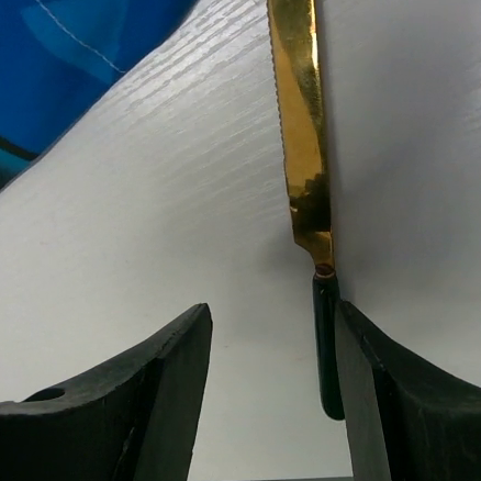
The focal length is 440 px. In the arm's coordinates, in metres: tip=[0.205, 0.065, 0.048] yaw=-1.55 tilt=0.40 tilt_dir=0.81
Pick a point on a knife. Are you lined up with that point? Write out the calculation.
Knife: at (291, 4)
Going straight down, the gripper lands at: (293, 267)
Gap right in the image ≈ 0.002 m
Gap up in the image ≈ 0.090 m
Image right, in the arm's axes = (cos(yaw), sin(yaw)) = (cos(-1.55), sin(-1.55)) = (0.021, -1.000)
Image up, in the arm's axes = (-sin(yaw), cos(yaw)) = (1.000, 0.021)
Move = gap right × image right + gap up × image up = 0.002 × (0.021, -1.000) + 0.090 × (1.000, 0.021) = (0.090, 0.000) m
Target = tip + move = (0.205, 0.065) + (0.090, 0.000) = (0.295, 0.065) m
Length of the move = √(0.090² + 0.000²) = 0.090 m
Lined up (within 0.02 m)? 0.090 ≥ 0.02, so no
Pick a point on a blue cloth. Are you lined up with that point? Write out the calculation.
Blue cloth: at (28, 56)
Going straight down, the gripper lands at: (293, 267)
Gap right in the image ≈ -0.087 m
Gap up in the image ≈ 0.076 m
Image right, in the arm's axes = (cos(yaw), sin(yaw)) = (cos(-1.55), sin(-1.55)) = (0.021, -1.000)
Image up, in the arm's axes = (-sin(yaw), cos(yaw)) = (1.000, 0.021)
Move = gap right × image right + gap up × image up = -0.087 × (0.021, -1.000) + 0.076 × (1.000, 0.021) = (0.074, 0.089) m
Target = tip + move = (0.205, 0.065) + (0.074, 0.089) = (0.279, 0.154) m
Length of the move = √(0.074² + 0.089²) = 0.116 m
Lined up (within 0.02 m)? 0.116 ≥ 0.02, so no
